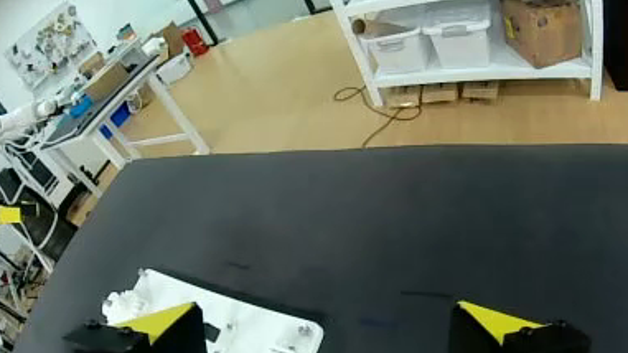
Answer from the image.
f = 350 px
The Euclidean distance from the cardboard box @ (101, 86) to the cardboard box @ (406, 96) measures 1.714 metres.
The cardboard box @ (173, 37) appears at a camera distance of 3.337 metres.
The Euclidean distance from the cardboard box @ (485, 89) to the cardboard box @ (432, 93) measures 0.258 metres.
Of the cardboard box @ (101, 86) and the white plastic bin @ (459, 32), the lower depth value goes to the white plastic bin.
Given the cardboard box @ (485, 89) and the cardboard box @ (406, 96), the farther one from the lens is the cardboard box @ (406, 96).
